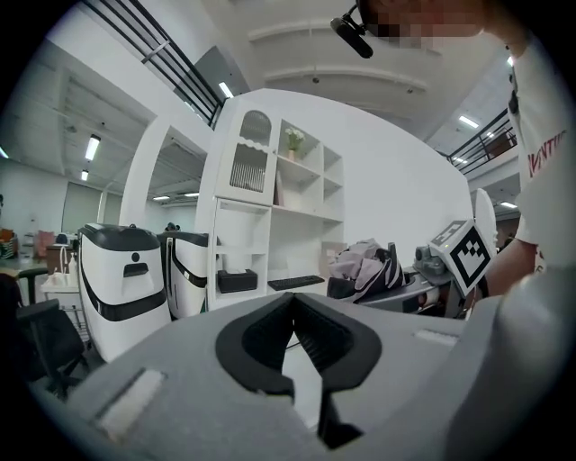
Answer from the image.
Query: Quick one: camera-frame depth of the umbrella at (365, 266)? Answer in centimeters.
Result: approx. 15.5 centimeters
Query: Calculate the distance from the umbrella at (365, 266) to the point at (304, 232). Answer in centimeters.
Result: approx. 113.2 centimeters
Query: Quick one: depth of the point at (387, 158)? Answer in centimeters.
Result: approx. 120.5 centimeters
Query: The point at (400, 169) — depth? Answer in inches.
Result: approx. 46.1 inches
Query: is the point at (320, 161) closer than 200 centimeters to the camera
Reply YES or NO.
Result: YES
